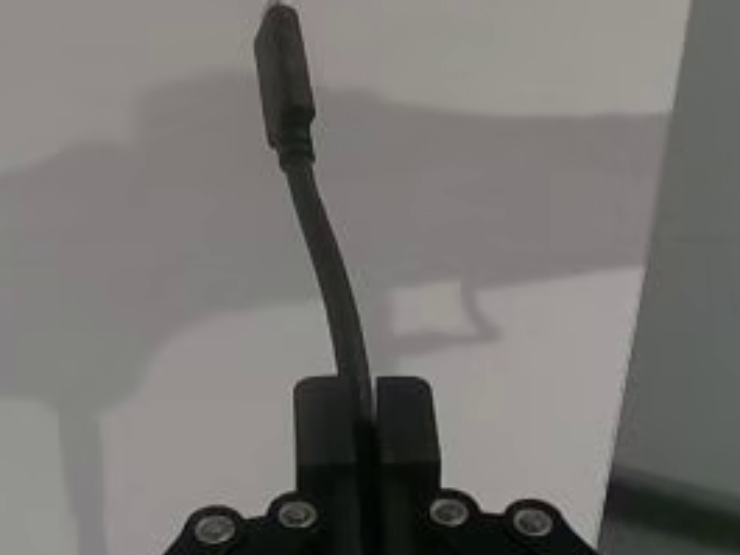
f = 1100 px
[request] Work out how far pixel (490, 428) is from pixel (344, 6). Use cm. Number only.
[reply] 19.1
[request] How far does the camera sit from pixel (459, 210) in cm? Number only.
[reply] 32.1
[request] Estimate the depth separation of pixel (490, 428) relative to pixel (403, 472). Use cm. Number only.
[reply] 11.2
